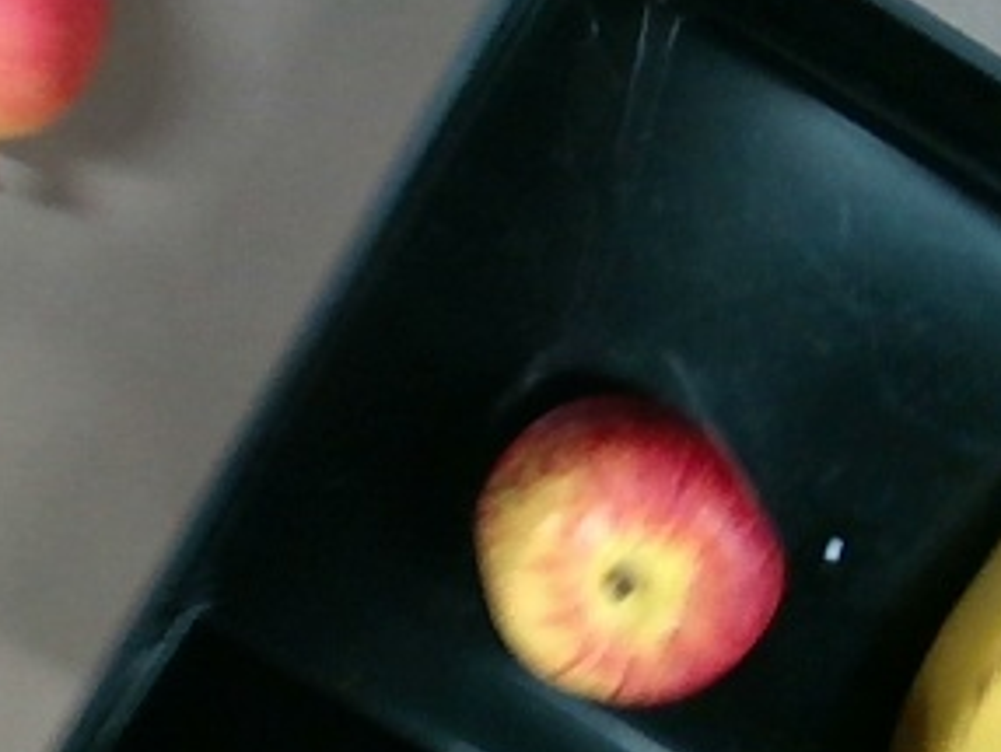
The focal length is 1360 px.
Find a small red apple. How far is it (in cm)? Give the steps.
Position in the image: (631, 550)
Edges: (530, 428), (711, 681)
Size in pixels = √((711 − 530)² + (681 − 428)²) = 311 px
Actual size ≈ 7.4 cm
Distance = focal length × actual size / size in pixels = 1360 × 7.4 / 311 = 32.4 cm
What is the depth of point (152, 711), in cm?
35.2
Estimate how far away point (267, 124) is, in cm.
36.3
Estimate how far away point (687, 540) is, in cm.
31.2
